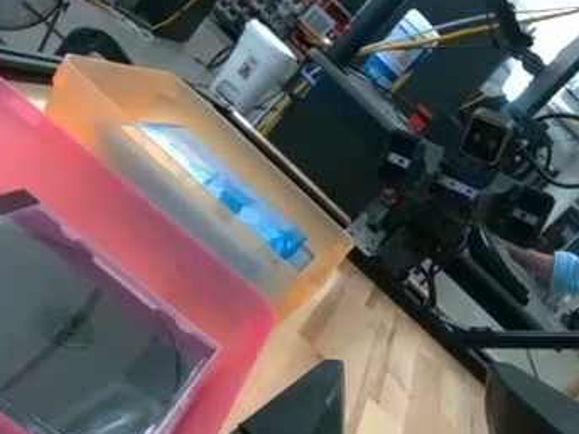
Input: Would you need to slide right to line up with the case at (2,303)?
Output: no
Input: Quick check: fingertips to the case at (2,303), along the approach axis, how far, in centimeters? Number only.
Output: 13.1
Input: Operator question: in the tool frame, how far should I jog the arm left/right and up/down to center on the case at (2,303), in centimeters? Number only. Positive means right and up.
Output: -17.7, -3.4
